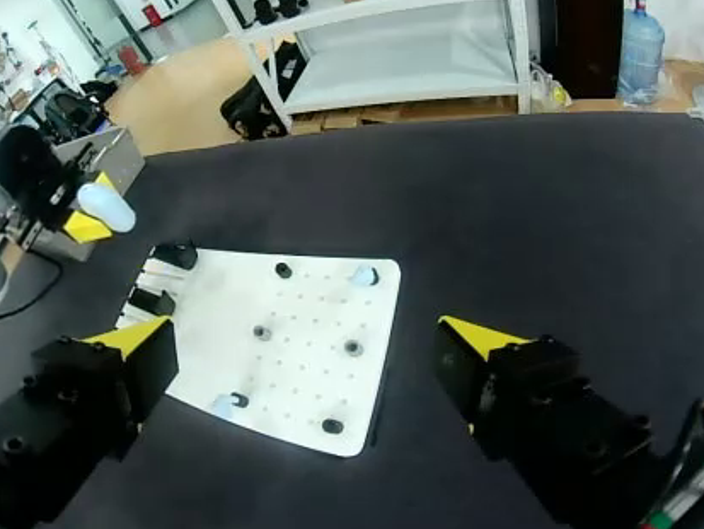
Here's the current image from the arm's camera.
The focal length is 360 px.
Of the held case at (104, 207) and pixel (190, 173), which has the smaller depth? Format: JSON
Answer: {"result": "held case at (104, 207)"}
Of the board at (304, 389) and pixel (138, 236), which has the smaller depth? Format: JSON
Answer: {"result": "board at (304, 389)"}
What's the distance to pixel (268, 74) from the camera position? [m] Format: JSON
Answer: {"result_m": 1.476}
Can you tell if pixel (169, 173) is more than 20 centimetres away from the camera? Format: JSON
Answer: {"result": true}
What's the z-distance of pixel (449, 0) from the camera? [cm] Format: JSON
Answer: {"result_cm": 93.6}
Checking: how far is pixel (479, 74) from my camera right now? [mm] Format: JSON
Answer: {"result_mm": 1283}
